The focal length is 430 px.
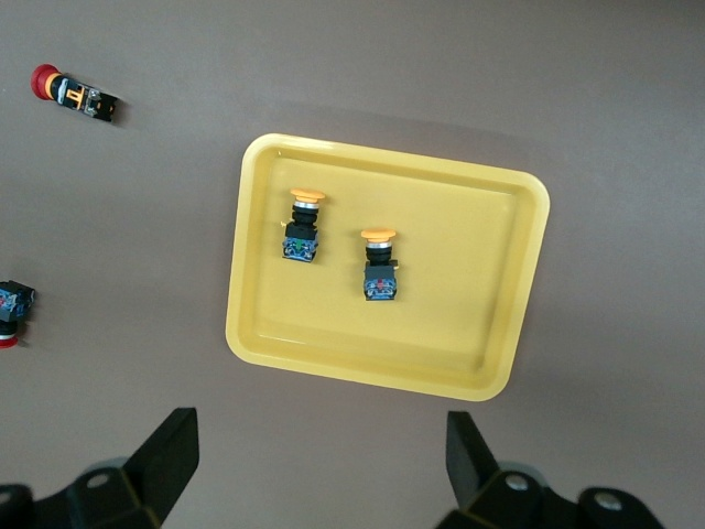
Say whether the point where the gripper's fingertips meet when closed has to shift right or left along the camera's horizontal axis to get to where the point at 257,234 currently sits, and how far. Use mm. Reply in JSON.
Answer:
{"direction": "left", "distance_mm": 103}

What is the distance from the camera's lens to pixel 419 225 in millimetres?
489

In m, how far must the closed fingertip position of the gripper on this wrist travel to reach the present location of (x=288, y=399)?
0.399

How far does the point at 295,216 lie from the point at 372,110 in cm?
14.4

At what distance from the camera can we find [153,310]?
0.530m

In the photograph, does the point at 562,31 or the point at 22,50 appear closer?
the point at 562,31

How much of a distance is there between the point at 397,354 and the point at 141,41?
46.3 centimetres

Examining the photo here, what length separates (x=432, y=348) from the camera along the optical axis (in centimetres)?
51.5

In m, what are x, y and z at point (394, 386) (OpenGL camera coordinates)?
(0.046, -0.141, -0.501)

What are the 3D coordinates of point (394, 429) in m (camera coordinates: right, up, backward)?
(0.050, -0.206, -0.537)

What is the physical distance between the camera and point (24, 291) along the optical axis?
52.3cm

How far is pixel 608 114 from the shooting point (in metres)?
0.452

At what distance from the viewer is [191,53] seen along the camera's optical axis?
47.0cm

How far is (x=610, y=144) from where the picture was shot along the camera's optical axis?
457 millimetres

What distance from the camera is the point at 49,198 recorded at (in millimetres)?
512

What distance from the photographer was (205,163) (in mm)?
492

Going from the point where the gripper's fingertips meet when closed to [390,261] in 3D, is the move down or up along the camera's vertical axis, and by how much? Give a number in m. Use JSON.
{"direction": "up", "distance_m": 0.065}

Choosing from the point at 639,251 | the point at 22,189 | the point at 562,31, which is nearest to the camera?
the point at 562,31

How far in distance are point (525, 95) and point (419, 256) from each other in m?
0.208

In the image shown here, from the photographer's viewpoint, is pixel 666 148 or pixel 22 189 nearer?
pixel 666 148

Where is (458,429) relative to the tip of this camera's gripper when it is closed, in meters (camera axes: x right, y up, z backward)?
(0.043, 0.009, 0.032)

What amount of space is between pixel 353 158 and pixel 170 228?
0.775 feet

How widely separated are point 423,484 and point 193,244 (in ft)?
1.380

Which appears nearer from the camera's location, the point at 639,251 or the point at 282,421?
the point at 639,251

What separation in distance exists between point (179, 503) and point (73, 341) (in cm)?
26.2

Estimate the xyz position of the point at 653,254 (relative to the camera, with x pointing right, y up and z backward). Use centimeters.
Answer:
(33.6, 1.4, -47.6)

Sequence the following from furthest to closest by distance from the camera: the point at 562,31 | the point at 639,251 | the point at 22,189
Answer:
the point at 22,189, the point at 639,251, the point at 562,31
